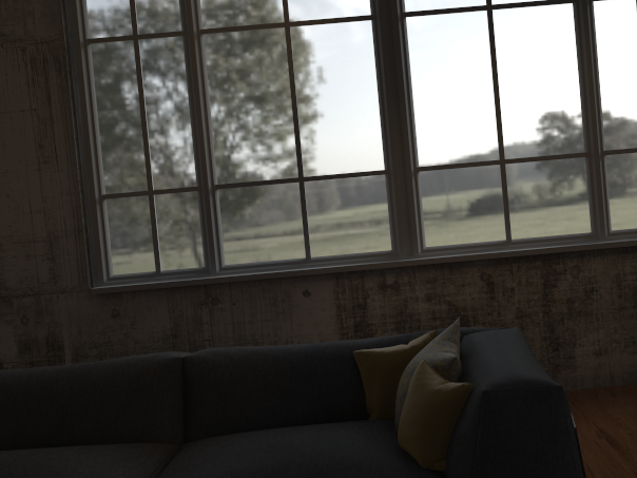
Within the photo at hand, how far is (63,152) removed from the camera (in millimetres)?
6333

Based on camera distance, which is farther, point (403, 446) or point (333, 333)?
point (333, 333)

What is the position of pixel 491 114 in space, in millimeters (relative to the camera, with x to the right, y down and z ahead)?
(1164, -837, 6191)

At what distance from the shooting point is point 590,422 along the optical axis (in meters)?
5.34

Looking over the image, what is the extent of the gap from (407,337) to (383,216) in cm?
248

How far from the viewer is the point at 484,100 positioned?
20.3 ft

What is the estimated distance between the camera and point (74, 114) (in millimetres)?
6352

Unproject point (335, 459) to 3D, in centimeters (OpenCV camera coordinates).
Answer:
(6, 73, 313)

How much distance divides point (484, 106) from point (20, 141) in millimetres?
3080

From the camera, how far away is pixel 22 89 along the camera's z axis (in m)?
6.33

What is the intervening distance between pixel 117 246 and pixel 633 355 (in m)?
3.54

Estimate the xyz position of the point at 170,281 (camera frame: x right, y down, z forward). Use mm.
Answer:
(-971, 277, 6291)

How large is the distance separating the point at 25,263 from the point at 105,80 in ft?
4.33

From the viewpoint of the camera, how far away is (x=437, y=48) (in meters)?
6.19

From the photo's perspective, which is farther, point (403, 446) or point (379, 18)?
point (379, 18)

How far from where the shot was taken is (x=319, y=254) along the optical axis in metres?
6.32

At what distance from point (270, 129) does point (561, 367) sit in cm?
252

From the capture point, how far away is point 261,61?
628cm

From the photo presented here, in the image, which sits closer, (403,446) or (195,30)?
(403,446)

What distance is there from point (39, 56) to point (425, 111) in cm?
257

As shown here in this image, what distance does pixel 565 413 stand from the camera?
2.82 metres
